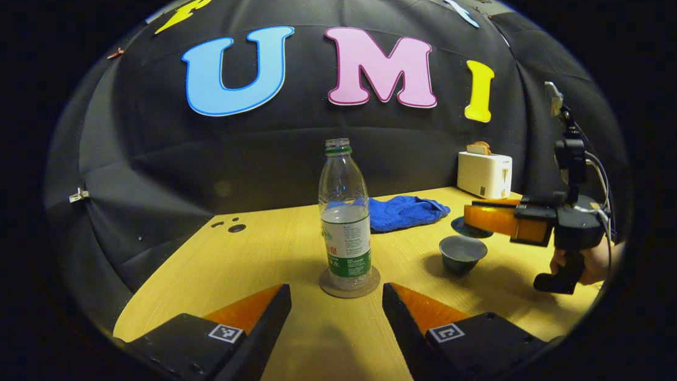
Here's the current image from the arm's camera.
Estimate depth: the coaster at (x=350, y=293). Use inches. Along the camera's viewing axis, the coaster at (x=350, y=293) is 9.3 inches out.
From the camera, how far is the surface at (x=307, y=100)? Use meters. The camera sees the surface at (x=307, y=100) at a depth of 0.475 meters.
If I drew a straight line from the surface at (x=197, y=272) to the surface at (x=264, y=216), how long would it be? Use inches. The straight-line distance between the surface at (x=197, y=272) and the surface at (x=264, y=216) is 11.6 inches.
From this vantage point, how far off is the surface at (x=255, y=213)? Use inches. The z-distance from the camera to the surface at (x=255, y=213) is 23.2 inches.
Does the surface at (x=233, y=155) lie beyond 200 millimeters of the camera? Yes.
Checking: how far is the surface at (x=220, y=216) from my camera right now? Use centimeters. The distance between the lens and the surface at (x=220, y=216) is 56.9 centimeters.
